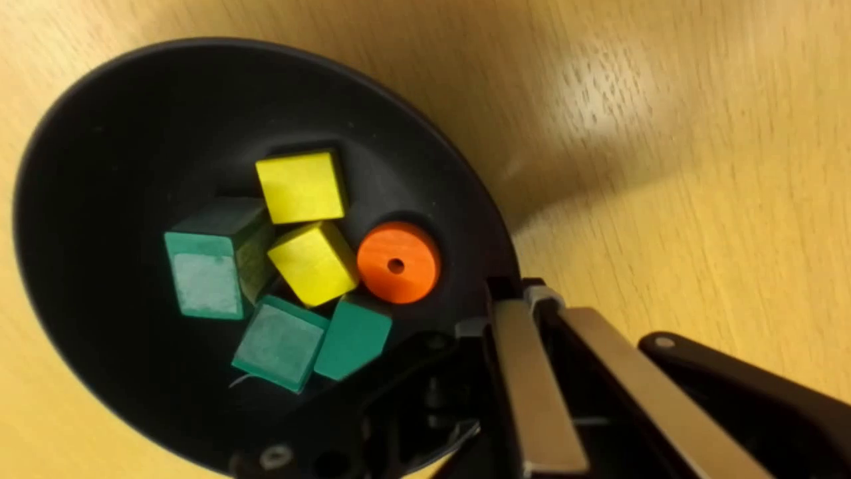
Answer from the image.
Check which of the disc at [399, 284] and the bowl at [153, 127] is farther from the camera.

Farther: the disc

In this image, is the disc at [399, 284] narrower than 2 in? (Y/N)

Y

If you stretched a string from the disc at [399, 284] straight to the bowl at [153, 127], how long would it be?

Somewhere around 0.111 m.

